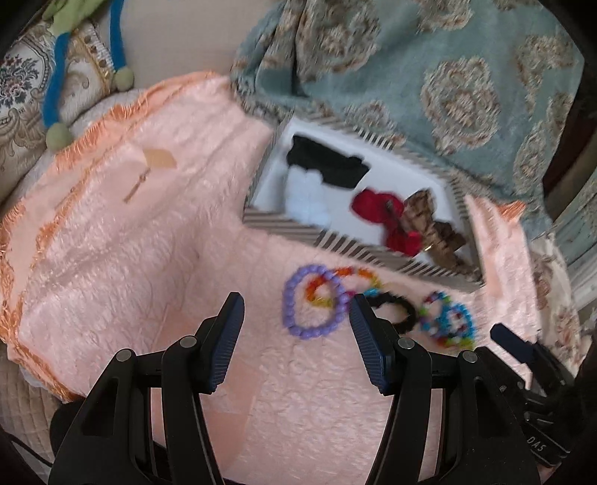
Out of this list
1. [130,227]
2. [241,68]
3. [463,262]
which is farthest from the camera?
[241,68]

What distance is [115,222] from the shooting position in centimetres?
19.9

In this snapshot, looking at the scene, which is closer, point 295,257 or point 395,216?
point 295,257

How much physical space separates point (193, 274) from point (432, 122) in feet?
1.63

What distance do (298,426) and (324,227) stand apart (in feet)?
0.61

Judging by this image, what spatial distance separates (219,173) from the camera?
0.806ft

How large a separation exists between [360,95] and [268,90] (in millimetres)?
180

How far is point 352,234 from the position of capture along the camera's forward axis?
26.4cm

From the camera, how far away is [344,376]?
0.18 m

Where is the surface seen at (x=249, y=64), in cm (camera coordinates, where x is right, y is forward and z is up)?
(-8.6, 32.9, 33.7)

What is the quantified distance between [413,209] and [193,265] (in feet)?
0.90

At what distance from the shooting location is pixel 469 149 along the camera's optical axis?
0.38 meters

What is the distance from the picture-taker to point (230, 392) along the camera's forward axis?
15.1 cm

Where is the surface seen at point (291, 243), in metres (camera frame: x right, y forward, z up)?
(-0.004, 0.238, 0.001)

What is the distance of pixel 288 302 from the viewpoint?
0.20 meters

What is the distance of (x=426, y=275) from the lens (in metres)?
0.24

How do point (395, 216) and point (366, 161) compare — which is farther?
point (366, 161)

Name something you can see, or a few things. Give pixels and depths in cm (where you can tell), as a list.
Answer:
- black scrunchie (396, 310): 22.5 cm
- purple bead bracelet (312, 306)
- striped box (284, 224): 22.1 cm
